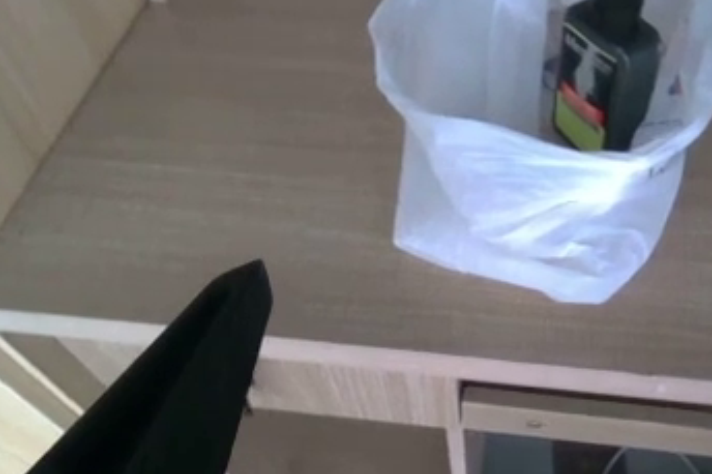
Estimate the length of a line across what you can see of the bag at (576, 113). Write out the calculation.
Actual size ≈ 17.0 cm
Edges: (402, 113), (710, 113)
Apparent size = 710 − 402 = 308 px
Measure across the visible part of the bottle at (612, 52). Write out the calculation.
Actual size ≈ 6.2 cm
Edges: (560, 47), (659, 58)
Apparent size = √((659 − 560)² + (58 − 47)²) = 100 px
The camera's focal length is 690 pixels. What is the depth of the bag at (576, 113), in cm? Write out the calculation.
Distance = focal length × actual size ÷ apparent size = 690 × 17.0 ÷ 308 = 38.1 cm
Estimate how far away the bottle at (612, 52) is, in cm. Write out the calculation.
Distance = focal length × actual size ÷ apparent size = 690 × 6.2 ÷ 100 = 42.8 cm
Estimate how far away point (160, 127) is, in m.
0.501
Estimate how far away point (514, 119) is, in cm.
47.8
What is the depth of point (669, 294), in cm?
41.4
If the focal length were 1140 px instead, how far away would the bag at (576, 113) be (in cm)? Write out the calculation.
Distance = focal length × actual size ÷ apparent size = 1140 × 17.0 ÷ 308 = 62.9 cm
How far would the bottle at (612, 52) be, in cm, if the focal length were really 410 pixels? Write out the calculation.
Distance = focal length × actual size ÷ apparent size = 410 × 6.2 ÷ 100 = 25.4 cm
